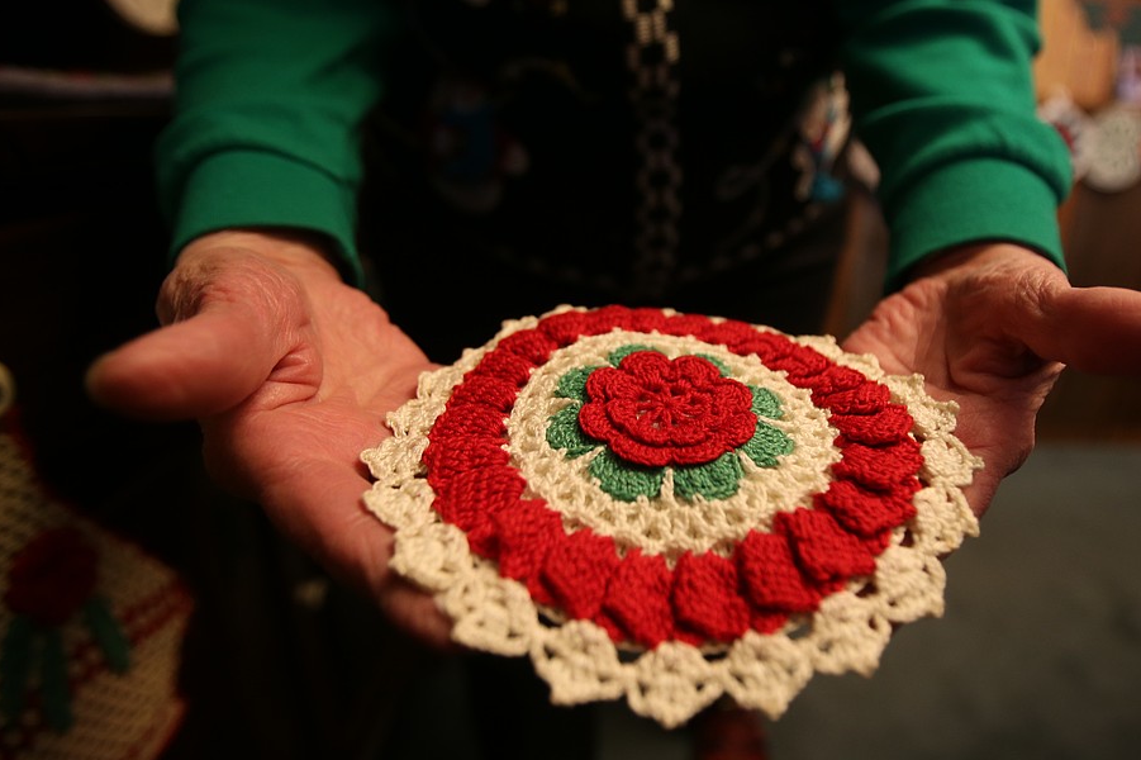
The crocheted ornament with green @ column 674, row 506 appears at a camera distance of 26.7 centimetres.
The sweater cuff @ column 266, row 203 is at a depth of 31.0 centimetres.
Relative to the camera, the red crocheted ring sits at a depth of 27.5 centimetres.
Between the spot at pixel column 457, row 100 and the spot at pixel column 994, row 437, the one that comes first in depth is the spot at pixel column 994, row 437.
